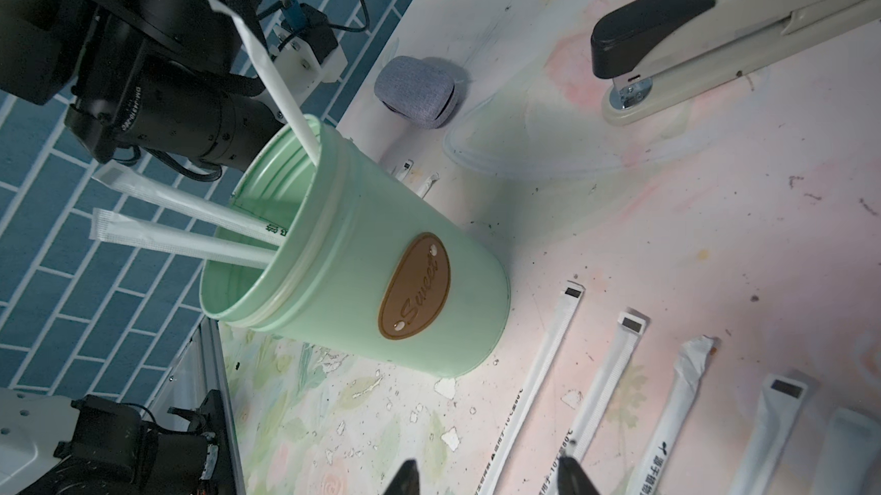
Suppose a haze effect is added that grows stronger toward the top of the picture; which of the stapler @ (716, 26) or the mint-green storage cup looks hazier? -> The stapler
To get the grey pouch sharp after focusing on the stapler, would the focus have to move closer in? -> No
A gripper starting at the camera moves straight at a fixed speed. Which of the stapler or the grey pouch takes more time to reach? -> The grey pouch
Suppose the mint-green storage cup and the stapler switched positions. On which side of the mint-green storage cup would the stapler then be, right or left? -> Left
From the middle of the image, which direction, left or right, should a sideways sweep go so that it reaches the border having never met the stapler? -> Left
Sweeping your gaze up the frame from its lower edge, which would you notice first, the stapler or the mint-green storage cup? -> The mint-green storage cup
